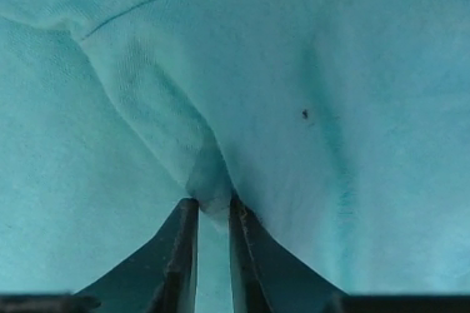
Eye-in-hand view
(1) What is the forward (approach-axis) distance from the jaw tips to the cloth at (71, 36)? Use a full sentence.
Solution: The forward offset of the cloth from the gripper's fingertips along the gripper's pointing direction is 1.5 centimetres.
